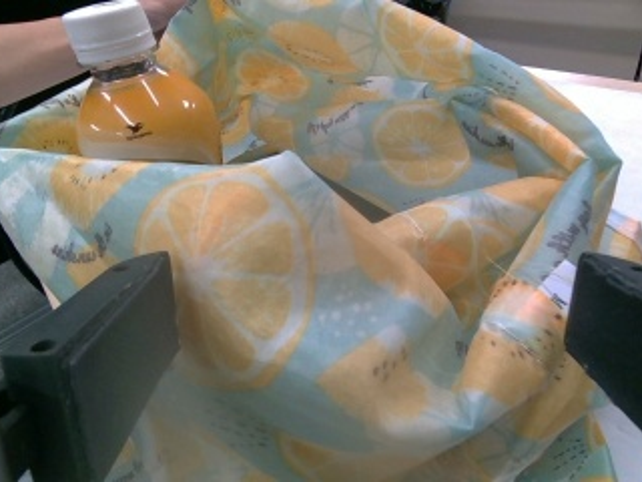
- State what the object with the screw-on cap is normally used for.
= It is normally used for holding and carrying a drink.
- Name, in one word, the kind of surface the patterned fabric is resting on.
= Table
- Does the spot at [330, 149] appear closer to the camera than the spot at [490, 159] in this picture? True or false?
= False
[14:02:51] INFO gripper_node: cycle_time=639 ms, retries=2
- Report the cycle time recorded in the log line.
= The recorded cycle time is 639 ms.
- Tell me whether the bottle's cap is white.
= Yes, the bottle has a white cap.
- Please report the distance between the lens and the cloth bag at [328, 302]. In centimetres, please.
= 10.5
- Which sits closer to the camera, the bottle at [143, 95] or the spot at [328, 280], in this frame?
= spot at [328, 280]
